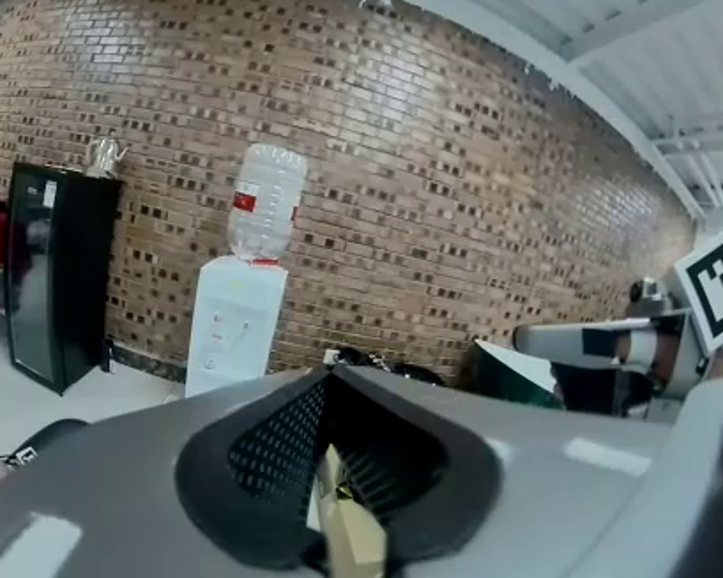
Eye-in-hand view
Find the distance between the dispenser at <237, 322> and the camera.
1. 4.22m
2. 1.94m
3. 0.89m
3. 0.89m
Point <471, 379> — depth?
1. 3.63m
2. 5.25m
3. 2.52m
4. 1.74m
4. 1.74m
Give an estimate of the distance between point <142, 310> and the dispenser at <237, 322>.
1. 0.43m
2. 0.80m
2. 0.80m
